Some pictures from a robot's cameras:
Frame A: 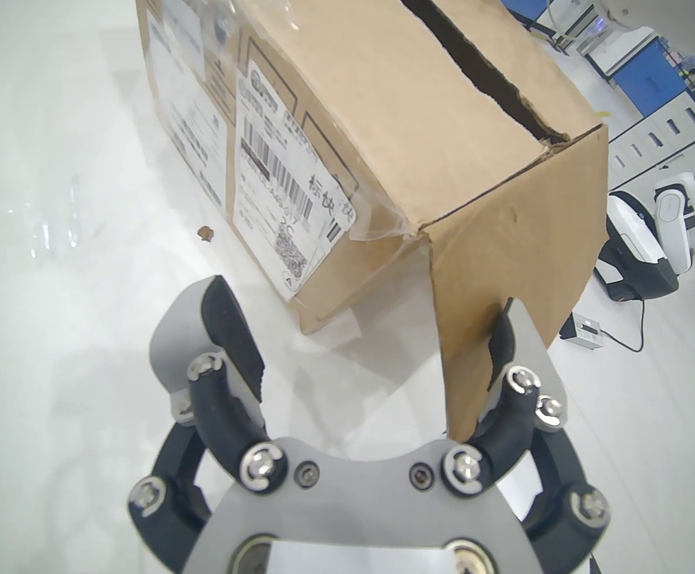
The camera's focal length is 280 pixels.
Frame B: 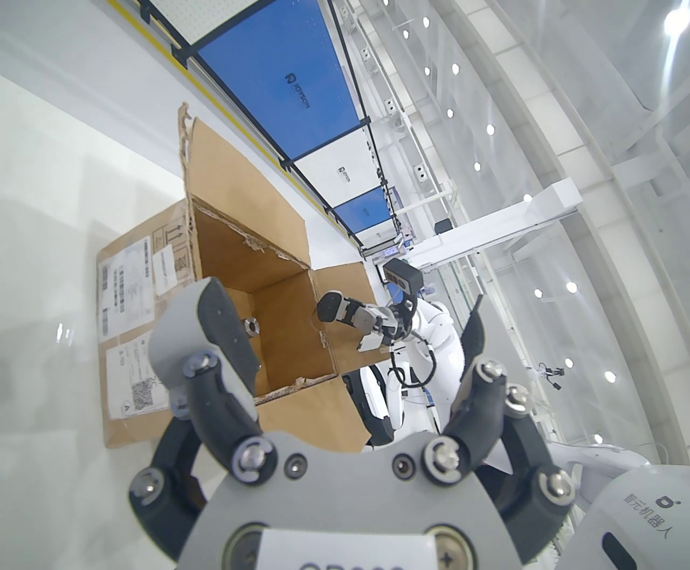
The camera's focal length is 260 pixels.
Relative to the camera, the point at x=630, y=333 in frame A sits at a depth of 158 cm.
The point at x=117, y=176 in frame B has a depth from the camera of 37 cm.
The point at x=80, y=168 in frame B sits 32 cm from the camera.
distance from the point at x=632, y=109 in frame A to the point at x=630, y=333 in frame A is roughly 482 cm
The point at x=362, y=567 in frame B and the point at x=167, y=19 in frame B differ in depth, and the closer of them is the point at x=362, y=567 in frame B.
